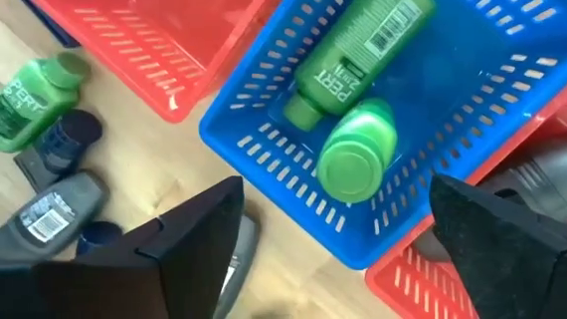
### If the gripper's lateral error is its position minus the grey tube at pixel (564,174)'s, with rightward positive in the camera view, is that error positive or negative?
Negative

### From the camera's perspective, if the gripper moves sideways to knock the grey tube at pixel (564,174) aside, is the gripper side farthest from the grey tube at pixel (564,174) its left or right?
Left

